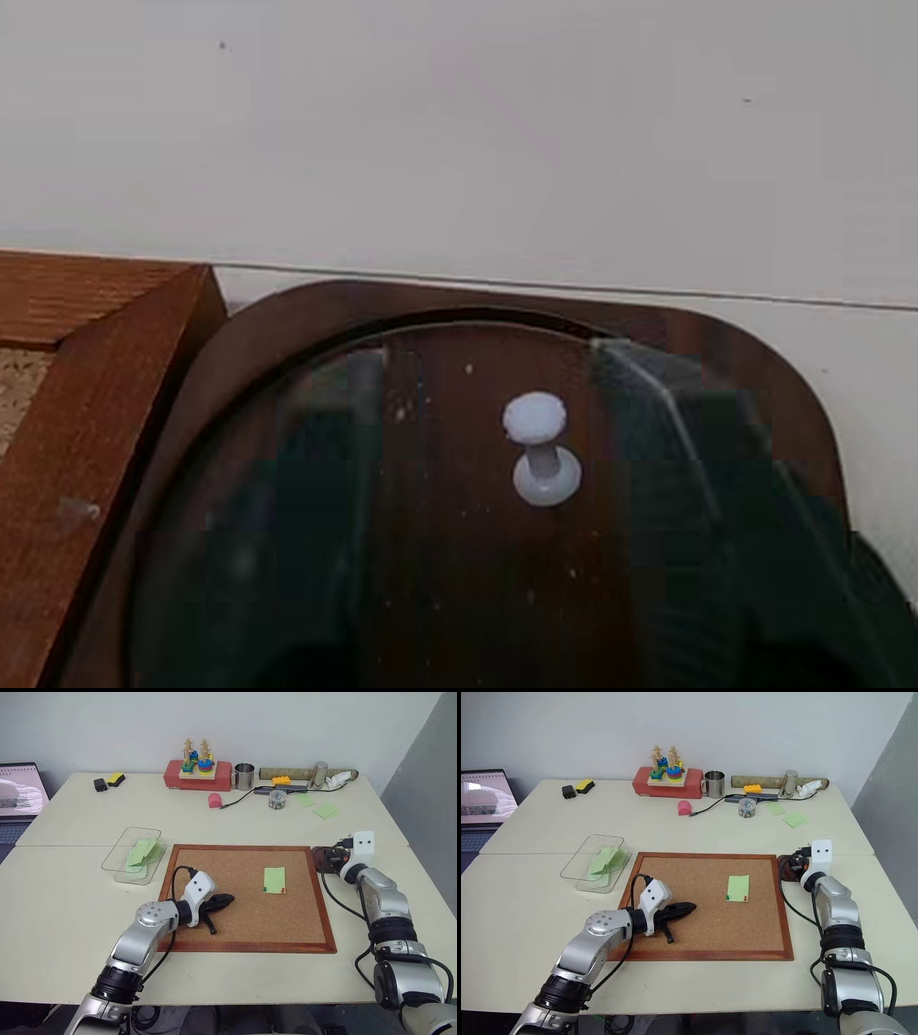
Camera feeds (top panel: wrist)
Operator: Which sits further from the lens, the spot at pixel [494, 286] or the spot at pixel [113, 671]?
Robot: The spot at pixel [494, 286].
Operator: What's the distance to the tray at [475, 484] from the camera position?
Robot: 12 cm.
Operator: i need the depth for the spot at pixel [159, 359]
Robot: 13 cm.
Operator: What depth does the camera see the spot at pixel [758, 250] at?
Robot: 16 cm.
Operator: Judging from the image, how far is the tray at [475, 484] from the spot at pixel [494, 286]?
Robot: 5 cm.
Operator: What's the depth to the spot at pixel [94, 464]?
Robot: 12 cm.
